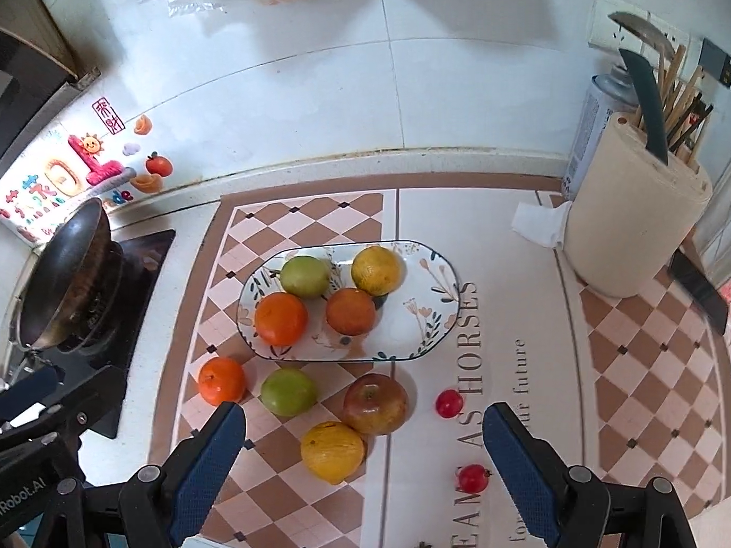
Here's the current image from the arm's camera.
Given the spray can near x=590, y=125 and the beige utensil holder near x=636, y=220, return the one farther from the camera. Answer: Farther: the spray can
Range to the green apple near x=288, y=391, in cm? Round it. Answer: The depth is 33 cm.
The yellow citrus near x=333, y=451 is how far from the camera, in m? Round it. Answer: I'd say 0.28 m.
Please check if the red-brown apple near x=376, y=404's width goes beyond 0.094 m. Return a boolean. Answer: False
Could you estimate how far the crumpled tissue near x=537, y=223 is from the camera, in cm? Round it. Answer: Somewhere near 40 cm.
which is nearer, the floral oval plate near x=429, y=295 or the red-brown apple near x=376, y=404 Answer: The red-brown apple is closest.
